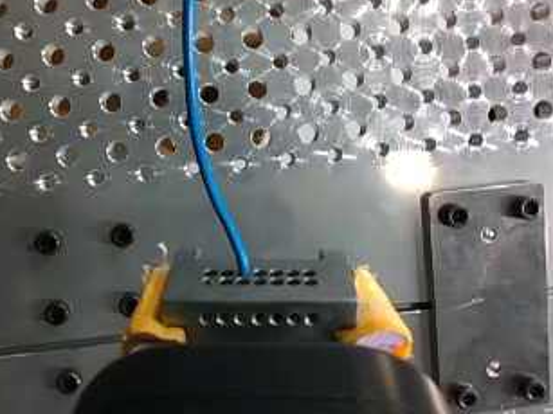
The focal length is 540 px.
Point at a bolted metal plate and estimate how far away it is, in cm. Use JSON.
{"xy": [485, 254], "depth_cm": 23.4}
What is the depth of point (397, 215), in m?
0.235
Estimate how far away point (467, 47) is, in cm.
22.7
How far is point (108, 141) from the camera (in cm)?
22.3
